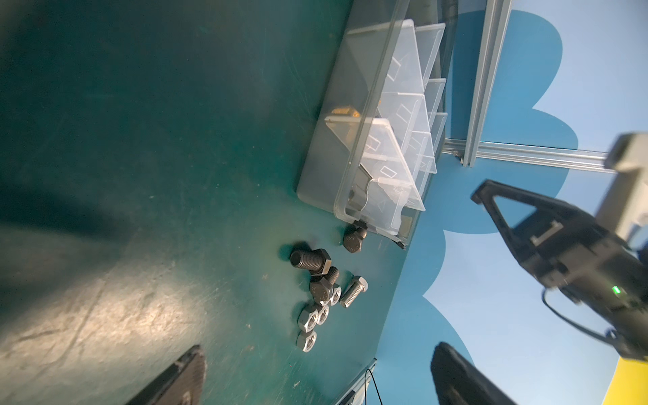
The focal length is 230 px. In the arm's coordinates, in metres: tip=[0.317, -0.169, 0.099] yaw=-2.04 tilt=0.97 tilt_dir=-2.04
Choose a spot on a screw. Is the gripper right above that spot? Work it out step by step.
Screw: pixel (358, 283)
Spot straight below the gripper: (206, 263)
Error right in the picture ≈ 0.198 m
Error up in the picture ≈ -0.161 m
Picture right, in the arm's axes = (cos(yaw), sin(yaw)) = (cos(-2.04), sin(-2.04)) = (-0.452, -0.892)
Picture up, in the arm's axes = (-sin(yaw), cos(yaw)) = (0.892, -0.452)
Move = error right × picture right + error up × picture up = 0.198 × (-0.452, -0.892) + (-0.161) × (0.892, -0.452) = (-0.233, -0.104) m
Target = tip + move = (0.317, -0.169) + (-0.233, -0.104) = (0.084, -0.273) m
Length of the move = √((-0.233)² + (-0.104)²) = 0.255 m
Lined up (within 0.02 m)? 0.255 ≥ 0.02, so no
